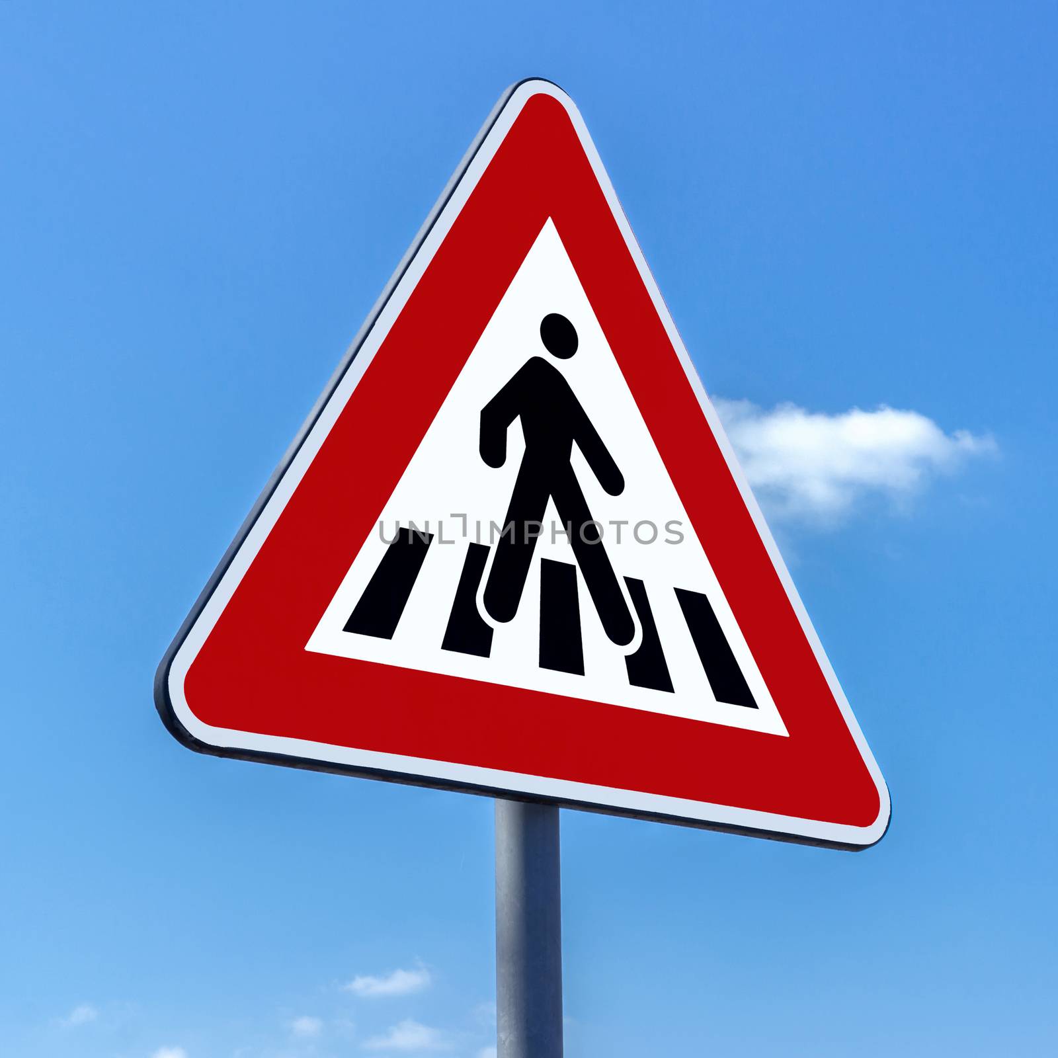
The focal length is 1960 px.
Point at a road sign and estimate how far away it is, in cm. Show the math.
Position in the image: (526, 541)
Edge pixels: (410, 255), (643, 816)
Size in the image = √((643 - 410)² + (816 - 255)²) = 607 px
True size ≈ 66.0 cm
Depth = focal length × true size / size in the image = 1960 × 66.0 / 607 = 213.1 cm
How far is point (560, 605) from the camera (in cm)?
210.0
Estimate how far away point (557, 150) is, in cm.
231.2
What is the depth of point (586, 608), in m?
2.123
